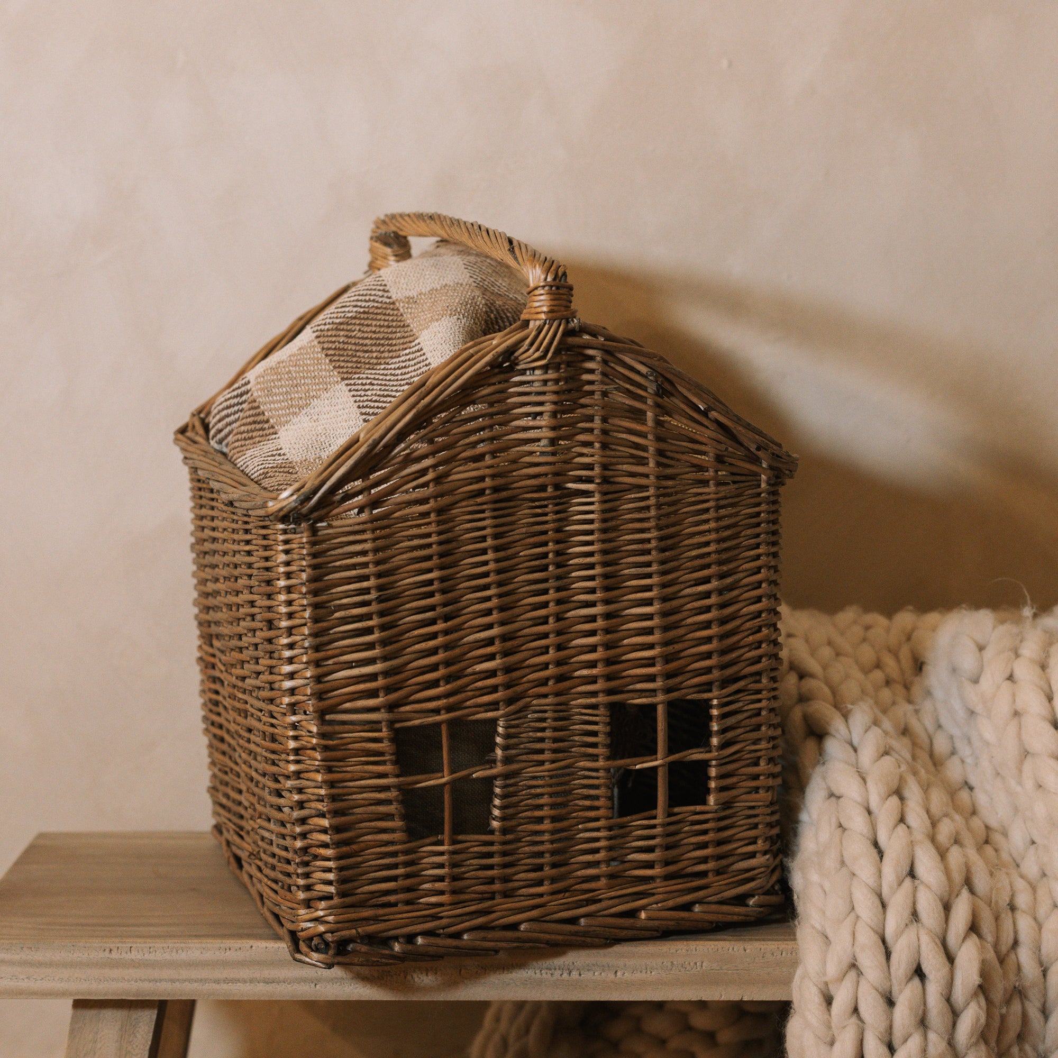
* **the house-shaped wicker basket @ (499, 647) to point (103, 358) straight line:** 19 inches
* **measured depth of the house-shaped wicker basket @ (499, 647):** 31 inches
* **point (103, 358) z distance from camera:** 43 inches
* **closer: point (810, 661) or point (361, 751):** point (361, 751)
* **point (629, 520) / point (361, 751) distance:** 8 inches
